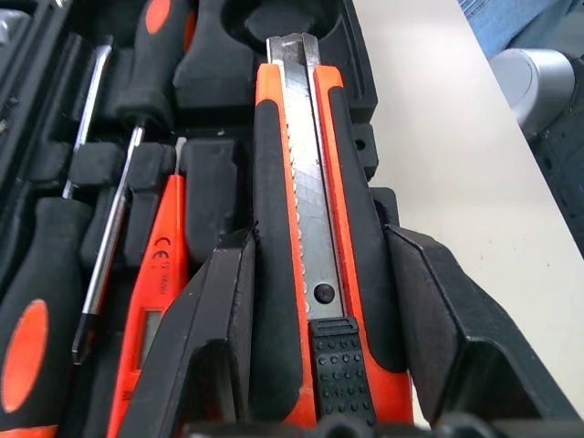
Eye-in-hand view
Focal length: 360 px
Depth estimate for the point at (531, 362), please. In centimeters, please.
5.4 cm

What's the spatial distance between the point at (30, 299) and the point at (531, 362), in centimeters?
13.3 cm

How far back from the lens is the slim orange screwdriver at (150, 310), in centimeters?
11.1 cm

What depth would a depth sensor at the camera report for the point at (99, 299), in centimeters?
11.6 cm

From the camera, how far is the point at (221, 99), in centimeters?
15.3 cm

